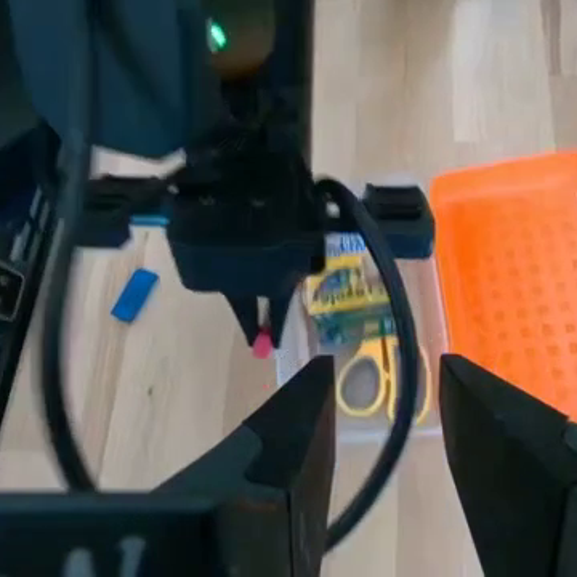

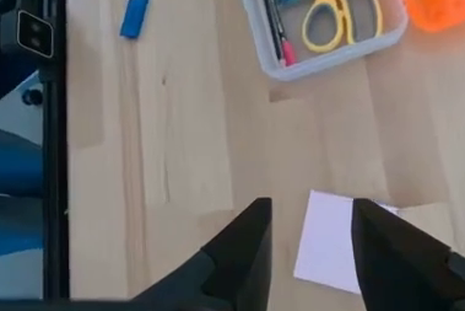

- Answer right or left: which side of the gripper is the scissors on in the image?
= right
